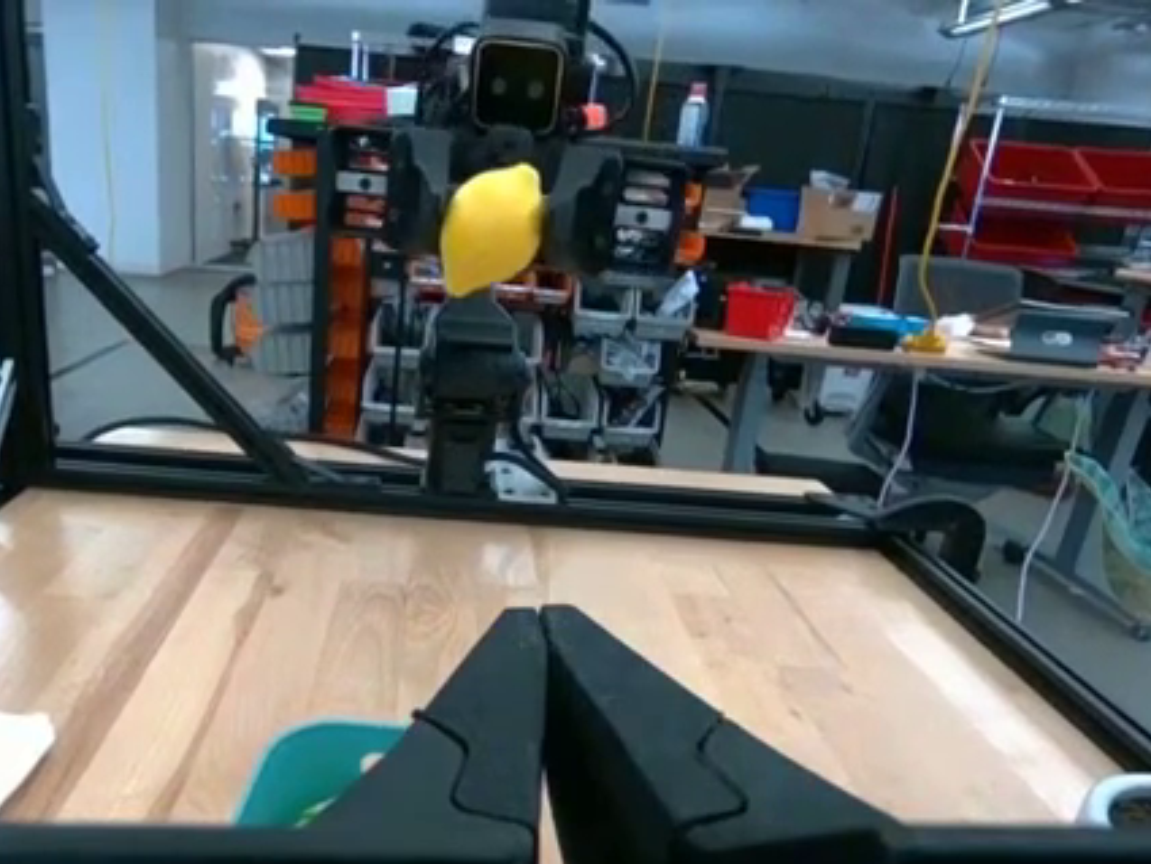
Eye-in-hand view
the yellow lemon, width 4.2 centimetres
